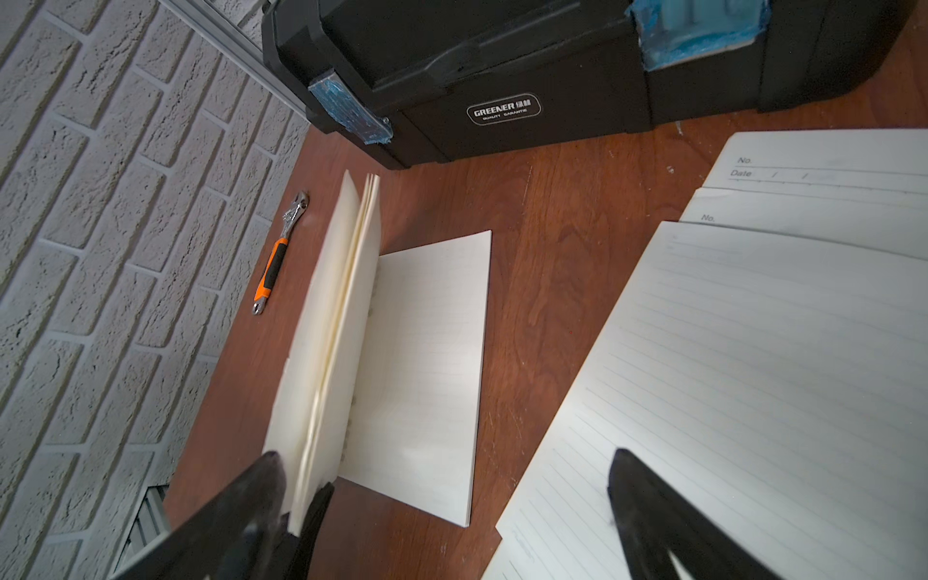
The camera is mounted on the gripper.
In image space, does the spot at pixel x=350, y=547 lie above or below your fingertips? below
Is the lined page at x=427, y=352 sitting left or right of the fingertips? left
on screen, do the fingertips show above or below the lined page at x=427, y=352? below
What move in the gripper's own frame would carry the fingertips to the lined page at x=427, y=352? left 2.1cm; down 8.8cm; forward 16.7cm
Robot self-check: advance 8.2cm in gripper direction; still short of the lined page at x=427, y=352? yes
